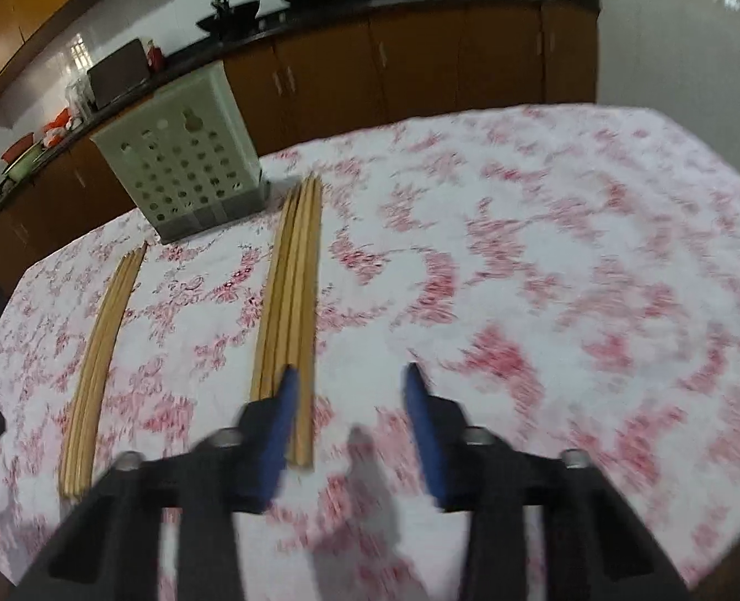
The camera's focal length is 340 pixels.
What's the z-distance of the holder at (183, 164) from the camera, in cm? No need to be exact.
About 25 cm from the camera.
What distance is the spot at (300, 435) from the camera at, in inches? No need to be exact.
It's about 6 in away.
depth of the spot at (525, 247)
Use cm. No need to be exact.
It's 21 cm away.
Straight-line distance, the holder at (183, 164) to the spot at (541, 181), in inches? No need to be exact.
Roughly 12 in in a straight line.
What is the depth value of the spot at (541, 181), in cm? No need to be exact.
That's 26 cm.
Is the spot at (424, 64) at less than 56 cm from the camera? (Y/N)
N
